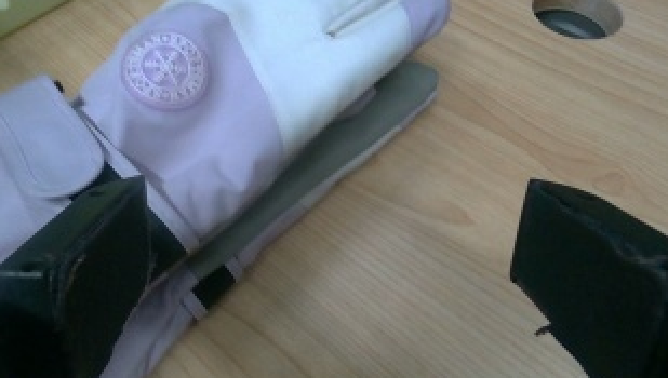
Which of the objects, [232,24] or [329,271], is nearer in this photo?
[232,24]

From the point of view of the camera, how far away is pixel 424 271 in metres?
0.20

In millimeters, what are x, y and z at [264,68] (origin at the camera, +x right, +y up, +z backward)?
(-25, 43, -163)

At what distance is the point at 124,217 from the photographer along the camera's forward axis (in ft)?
0.27

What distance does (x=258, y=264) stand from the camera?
0.20m

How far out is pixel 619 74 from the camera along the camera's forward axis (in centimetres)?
26.6

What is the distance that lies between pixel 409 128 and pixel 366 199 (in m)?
0.05

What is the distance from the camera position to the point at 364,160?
215 millimetres

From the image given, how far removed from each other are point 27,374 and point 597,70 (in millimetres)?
290

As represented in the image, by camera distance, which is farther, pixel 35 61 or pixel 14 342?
pixel 35 61

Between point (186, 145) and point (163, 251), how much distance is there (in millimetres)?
39

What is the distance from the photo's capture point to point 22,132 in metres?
0.14

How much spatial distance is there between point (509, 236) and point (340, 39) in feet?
0.37

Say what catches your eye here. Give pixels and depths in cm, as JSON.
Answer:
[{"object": "gloves", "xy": [184, 106], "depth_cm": 15.4}]

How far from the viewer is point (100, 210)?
77 mm

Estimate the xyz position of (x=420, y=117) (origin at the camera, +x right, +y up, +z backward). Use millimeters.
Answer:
(43, 37, -246)

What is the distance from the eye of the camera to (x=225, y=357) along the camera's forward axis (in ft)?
0.58

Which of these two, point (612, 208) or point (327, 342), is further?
point (327, 342)
